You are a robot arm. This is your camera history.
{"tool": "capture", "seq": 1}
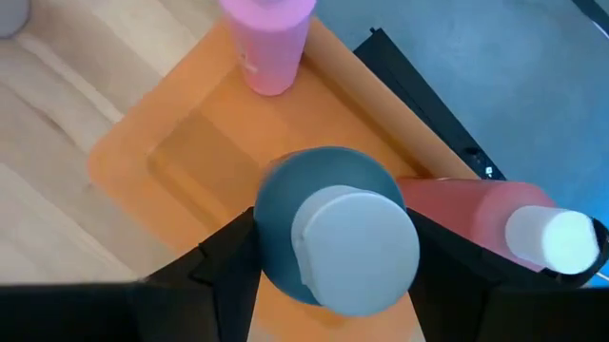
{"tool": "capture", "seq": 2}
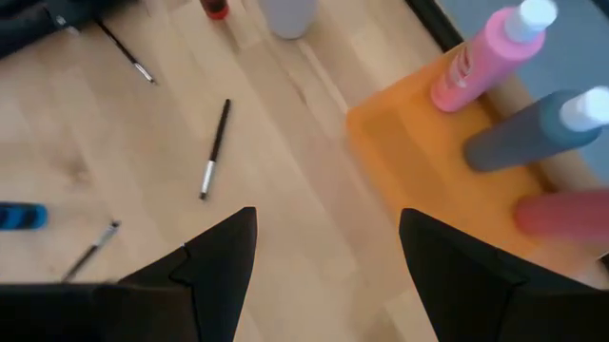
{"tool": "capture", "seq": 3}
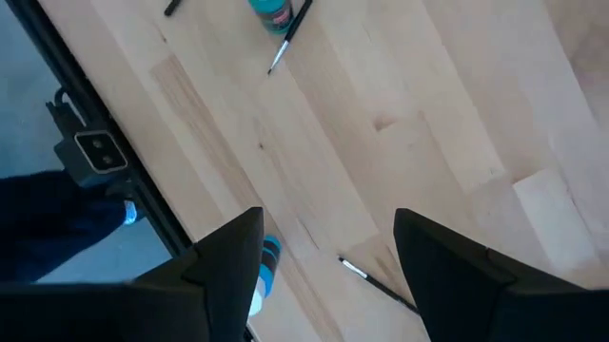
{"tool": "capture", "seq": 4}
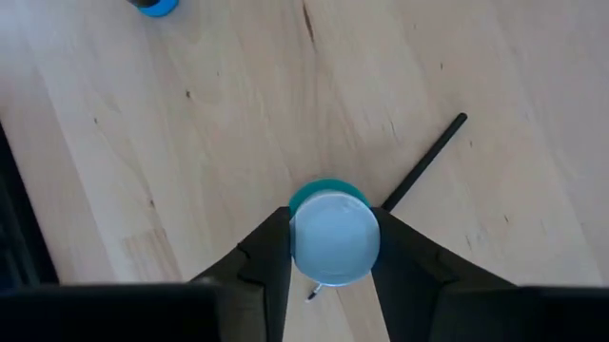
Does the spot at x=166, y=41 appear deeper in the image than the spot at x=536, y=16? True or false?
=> true
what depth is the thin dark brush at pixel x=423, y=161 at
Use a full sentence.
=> The camera depth at the thin dark brush at pixel x=423, y=161 is 177 millimeters.
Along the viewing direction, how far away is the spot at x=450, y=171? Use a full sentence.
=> By my estimate, the spot at x=450, y=171 is 176 millimeters from the camera.
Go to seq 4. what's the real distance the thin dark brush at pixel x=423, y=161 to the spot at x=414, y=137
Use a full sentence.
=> From the thin dark brush at pixel x=423, y=161 to the spot at x=414, y=137 it is 15 millimeters.
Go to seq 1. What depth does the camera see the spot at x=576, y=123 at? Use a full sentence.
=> The spot at x=576, y=123 is at a depth of 1253 millimeters.
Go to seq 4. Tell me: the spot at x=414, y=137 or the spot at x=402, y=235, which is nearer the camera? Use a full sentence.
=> Depth-wise, of the spot at x=414, y=137 and the spot at x=402, y=235, the nearer is the spot at x=402, y=235.
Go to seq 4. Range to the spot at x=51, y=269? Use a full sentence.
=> The z-distance from the camera to the spot at x=51, y=269 is 222 millimeters.
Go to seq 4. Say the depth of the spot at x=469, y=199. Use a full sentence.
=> The distance between the lens and the spot at x=469, y=199 is 175 millimeters.
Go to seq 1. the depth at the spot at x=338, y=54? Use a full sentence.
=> The spot at x=338, y=54 lies at roughly 240 millimeters from the camera.
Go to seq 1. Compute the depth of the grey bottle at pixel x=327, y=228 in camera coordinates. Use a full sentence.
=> The grey bottle at pixel x=327, y=228 appears at a camera distance of 66 millimeters.
